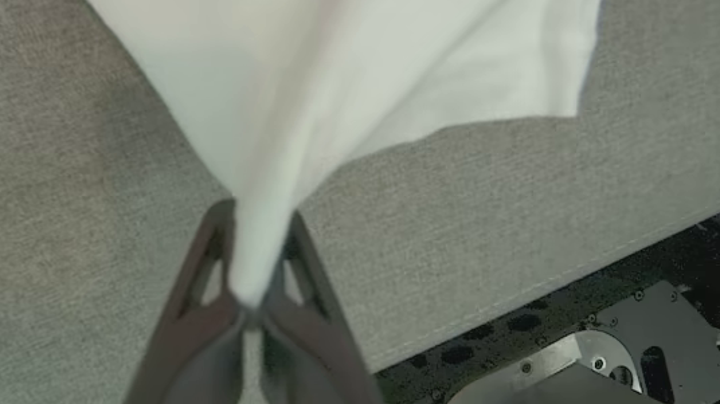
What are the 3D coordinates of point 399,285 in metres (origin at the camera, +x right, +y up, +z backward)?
(0.013, -0.029, -0.235)

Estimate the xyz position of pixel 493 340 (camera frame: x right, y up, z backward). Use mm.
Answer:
(103, -109, -552)

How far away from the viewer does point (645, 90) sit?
25.8cm

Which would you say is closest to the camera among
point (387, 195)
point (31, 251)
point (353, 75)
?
point (353, 75)

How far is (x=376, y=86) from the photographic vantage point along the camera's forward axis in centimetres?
13.2

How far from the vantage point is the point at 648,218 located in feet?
0.929

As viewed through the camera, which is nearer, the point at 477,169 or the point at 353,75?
the point at 353,75

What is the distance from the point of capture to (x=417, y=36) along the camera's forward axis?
0.441ft

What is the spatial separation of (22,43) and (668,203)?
0.812 feet

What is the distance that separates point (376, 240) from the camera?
0.736 ft

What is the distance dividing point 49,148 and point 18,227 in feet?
0.081

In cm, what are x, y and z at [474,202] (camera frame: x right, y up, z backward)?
(3.9, 0.0, -23.8)

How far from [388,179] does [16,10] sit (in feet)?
0.406

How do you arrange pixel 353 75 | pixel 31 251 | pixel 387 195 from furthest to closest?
pixel 387 195, pixel 31 251, pixel 353 75

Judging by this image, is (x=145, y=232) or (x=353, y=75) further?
(x=145, y=232)

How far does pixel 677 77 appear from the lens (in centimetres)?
26.3

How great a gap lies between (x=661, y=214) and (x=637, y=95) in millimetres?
56

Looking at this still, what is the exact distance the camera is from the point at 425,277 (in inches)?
9.42

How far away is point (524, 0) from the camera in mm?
155

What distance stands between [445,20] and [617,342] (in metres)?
0.494

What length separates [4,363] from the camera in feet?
0.590

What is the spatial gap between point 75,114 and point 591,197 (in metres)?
0.189
